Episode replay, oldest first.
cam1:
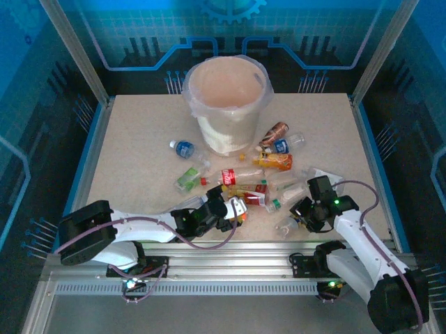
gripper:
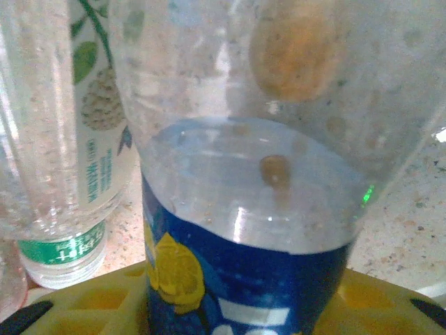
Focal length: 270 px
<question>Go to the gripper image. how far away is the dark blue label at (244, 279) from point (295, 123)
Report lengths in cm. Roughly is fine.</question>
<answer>7 centimeters.</answer>
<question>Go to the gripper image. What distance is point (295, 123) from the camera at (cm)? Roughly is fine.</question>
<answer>10 centimeters.</answer>
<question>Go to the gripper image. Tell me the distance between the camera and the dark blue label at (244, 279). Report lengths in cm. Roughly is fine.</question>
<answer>5 centimeters.</answer>
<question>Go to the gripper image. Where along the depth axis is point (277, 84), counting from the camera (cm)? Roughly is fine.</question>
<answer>10 centimeters.</answer>
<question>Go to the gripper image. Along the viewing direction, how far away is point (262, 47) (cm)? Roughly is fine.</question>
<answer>9 centimeters.</answer>
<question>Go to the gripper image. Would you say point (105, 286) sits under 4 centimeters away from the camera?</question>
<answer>No.</answer>
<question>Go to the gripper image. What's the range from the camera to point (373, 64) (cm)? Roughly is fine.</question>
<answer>9 centimeters.</answer>
